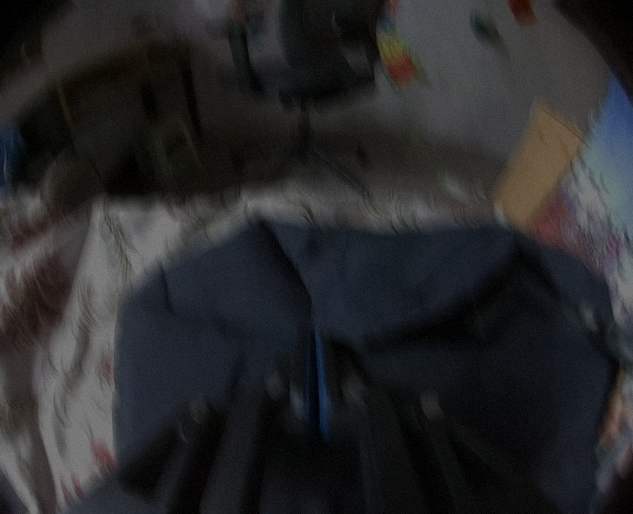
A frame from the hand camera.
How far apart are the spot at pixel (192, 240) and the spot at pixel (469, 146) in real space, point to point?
2.163 m
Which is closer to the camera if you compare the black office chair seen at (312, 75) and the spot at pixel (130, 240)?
the spot at pixel (130, 240)
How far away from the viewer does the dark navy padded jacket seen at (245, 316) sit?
0.135 m
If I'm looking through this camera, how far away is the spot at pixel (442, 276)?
0.113 m
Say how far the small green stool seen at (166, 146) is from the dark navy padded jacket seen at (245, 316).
1.253 m
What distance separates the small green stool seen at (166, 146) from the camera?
0.931 m
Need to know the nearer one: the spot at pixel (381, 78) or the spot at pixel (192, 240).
the spot at pixel (192, 240)
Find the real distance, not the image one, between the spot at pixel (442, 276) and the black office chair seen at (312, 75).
0.702 m
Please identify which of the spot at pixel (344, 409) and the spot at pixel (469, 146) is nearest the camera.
the spot at pixel (344, 409)
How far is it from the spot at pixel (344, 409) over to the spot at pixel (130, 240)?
0.268 m
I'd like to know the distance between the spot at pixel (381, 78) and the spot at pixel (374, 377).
1.700 m
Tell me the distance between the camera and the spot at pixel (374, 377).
0.101 m
